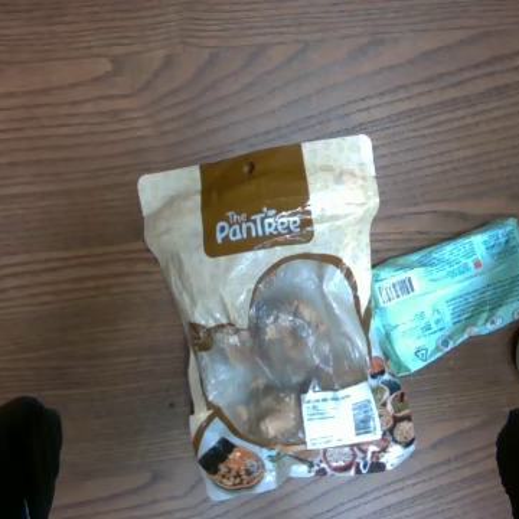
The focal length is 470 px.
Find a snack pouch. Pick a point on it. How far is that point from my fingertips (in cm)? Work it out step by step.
Where the fingertips would meet: at (272, 426), depth ≈ 9.5 cm
Snack pouch: at (257, 218), depth ≈ 29.0 cm
Ahead = object depth - fingertip depth = 29.0 - 9.5 = 19.5 cm
Right of the fingertips ≈ -1.2 cm
Down from the fingertips ≈ -6.0 cm
Straight-line distance = sqrt(ahead^2 + right^2 + down^2) = sqrt(19.5^2 + (-1.2)^2 + (-6.0)^2) = 20.4 cm
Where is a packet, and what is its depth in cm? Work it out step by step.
Pixel: (453, 290)
Edge pixels: (435, 246), (468, 337)
Apparent size = sqrt((468 - 435)^2 + (337 - 246)^2) = 97 px
Actual size ≈ 6.5 cm
Distance = focal length * actual size / apparent size = 470 * 6.5 / 97 = 31.5 cm
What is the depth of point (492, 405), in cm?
35.5
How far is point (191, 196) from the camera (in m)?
0.30
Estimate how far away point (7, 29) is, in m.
0.30
